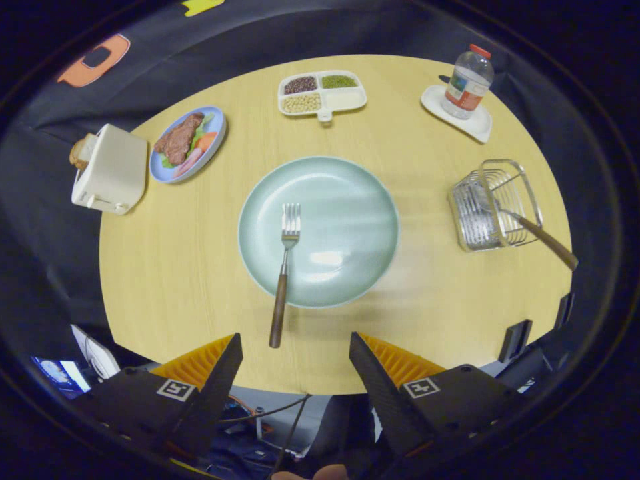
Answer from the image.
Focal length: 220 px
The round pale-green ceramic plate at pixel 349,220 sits 26.5 centimetres from the camera.
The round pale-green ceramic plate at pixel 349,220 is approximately 20.6 centimetres in width.
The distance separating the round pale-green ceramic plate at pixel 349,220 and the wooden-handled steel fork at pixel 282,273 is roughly 11.3 centimetres.
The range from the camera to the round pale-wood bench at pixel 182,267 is 32.6 centimetres.
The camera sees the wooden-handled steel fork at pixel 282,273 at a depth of 26.0 centimetres.
